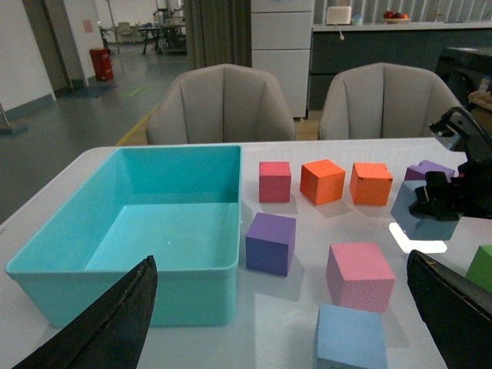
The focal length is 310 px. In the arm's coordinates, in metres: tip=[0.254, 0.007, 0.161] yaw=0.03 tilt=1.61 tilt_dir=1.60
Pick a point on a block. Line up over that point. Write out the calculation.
Block: pixel (270, 236)
Going straight down, the gripper lands: below the image
Gap right in the image ≈ 0.028 m
Gap up in the image ≈ 0.245 m
Image right, in the arm's axes = (cos(yaw), sin(yaw)) = (cos(0.03), sin(0.03)) = (1.000, 0.030)
Image up, in the arm's axes = (-sin(yaw), cos(yaw)) = (-0.030, 1.000)
Move = gap right × image right + gap up × image up = 0.028 × (1.000, 0.030) + 0.245 × (-0.030, 1.000) = (0.021, 0.246) m
Goal = tip + move = (0.254, 0.007) + (0.021, 0.246) = (0.275, 0.253) m
Length of the move = √(0.021² + 0.246²) = 0.247 m
Lined up already (within 0.02 m)? 0.247 ≥ 0.02, so no
